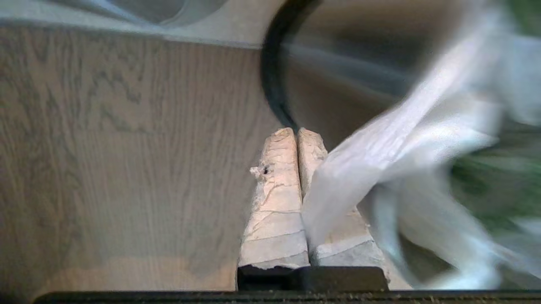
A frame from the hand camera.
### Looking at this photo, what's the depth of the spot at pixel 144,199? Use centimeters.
The distance between the lens and the spot at pixel 144,199 is 43.2 cm.

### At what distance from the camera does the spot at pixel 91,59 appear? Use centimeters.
The camera is separated from the spot at pixel 91,59 by 34.0 cm.

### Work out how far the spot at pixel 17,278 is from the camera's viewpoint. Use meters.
The depth of the spot at pixel 17,278 is 0.447 m.

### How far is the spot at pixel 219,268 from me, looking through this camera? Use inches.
Seen from the camera, the spot at pixel 219,268 lies at a depth of 20.1 in.

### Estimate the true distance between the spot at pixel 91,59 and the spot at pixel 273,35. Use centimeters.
The distance of the spot at pixel 91,59 from the spot at pixel 273,35 is about 23.5 cm.

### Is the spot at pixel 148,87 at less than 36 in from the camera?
Yes

